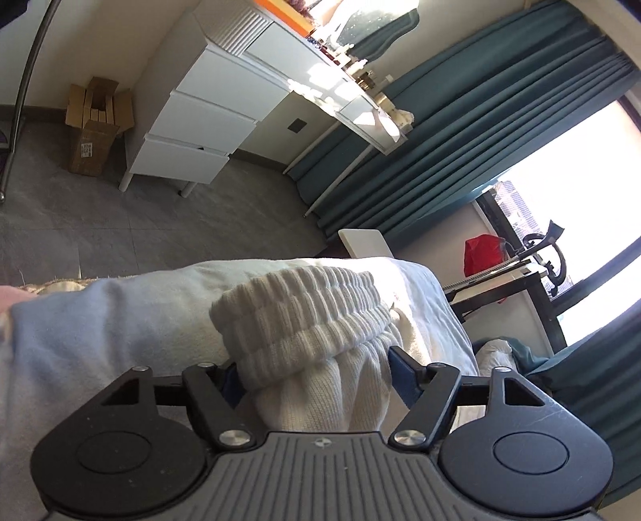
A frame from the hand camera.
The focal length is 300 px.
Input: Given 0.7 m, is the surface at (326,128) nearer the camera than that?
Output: nope
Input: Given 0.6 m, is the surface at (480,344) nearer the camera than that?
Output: nope
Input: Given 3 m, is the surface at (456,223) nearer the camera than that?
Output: yep
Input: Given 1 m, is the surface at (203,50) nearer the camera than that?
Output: yep
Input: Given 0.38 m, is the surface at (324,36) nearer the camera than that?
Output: nope
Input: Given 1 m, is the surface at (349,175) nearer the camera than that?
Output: nope
